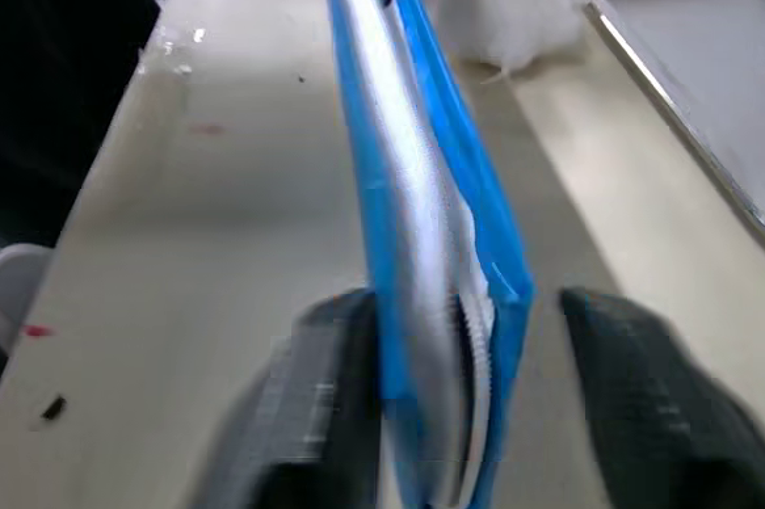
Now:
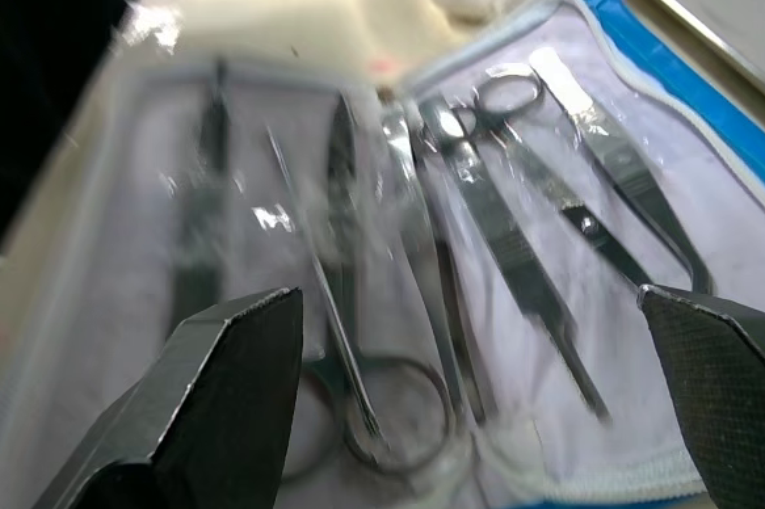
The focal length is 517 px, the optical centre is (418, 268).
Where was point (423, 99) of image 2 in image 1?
hidden
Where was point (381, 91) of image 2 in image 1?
hidden
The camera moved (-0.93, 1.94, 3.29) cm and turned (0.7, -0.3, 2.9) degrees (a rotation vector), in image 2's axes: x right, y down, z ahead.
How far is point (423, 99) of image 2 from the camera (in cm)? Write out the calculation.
Same point in image 1: hidden, so can't triangulate
Estimated depth ≈ 17.6 cm
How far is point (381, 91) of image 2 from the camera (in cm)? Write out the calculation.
Same point in image 1: hidden, so can't triangulate
Estimated depth ≈ 18.1 cm
